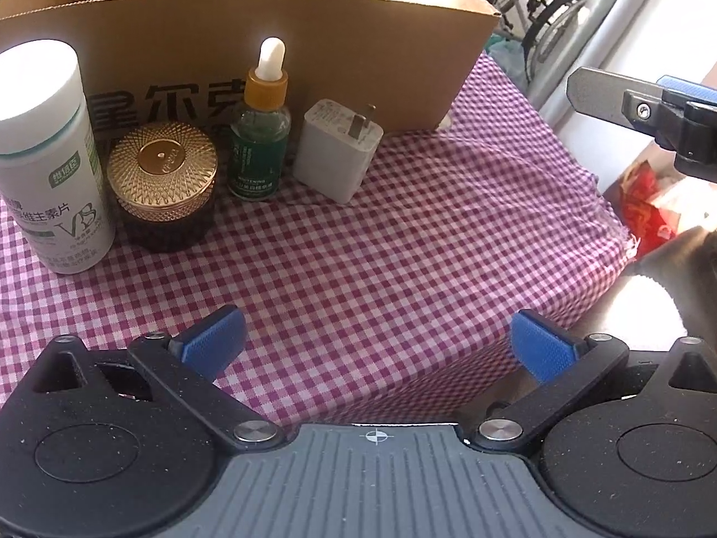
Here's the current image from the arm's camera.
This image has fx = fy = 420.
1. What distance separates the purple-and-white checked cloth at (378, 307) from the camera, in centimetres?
20.5 cm
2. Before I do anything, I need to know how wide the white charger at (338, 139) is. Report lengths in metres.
0.040 m
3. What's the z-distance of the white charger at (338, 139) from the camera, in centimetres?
20.6 cm
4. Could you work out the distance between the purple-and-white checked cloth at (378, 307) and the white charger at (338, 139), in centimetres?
8.6 cm
